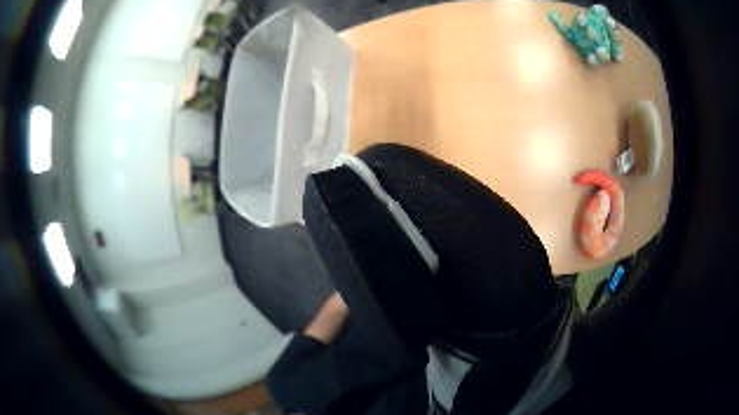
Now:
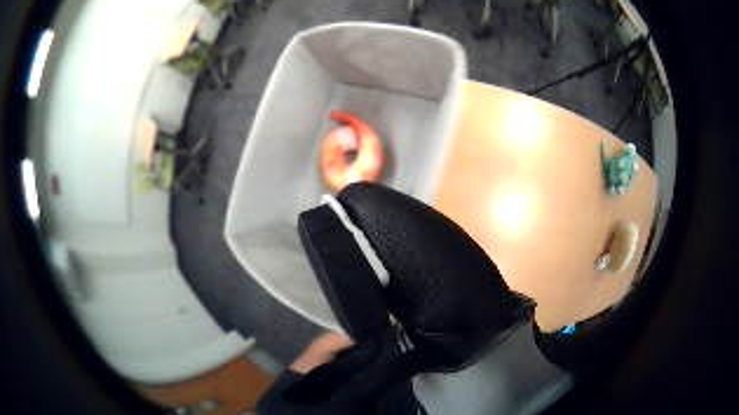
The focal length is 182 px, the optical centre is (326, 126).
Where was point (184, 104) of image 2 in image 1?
[210, 137]
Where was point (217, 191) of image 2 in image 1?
hidden
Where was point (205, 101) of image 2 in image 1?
hidden
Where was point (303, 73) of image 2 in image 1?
[247, 69]
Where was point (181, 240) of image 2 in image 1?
[235, 258]
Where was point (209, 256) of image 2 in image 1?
[260, 266]
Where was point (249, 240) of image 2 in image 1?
[234, 189]
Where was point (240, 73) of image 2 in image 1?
hidden
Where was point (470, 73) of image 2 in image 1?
hidden
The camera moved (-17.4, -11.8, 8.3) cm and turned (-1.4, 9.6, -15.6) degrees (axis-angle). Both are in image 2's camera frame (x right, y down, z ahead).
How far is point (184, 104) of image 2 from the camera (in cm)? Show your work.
Same point in image 1: (210, 137)
Lens distortion: too large to triangulate
Estimated depth ≈ 195.4 cm
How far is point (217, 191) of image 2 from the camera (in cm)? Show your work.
Same point in image 1: hidden, so can't triangulate
Estimated depth ≈ 148.1 cm
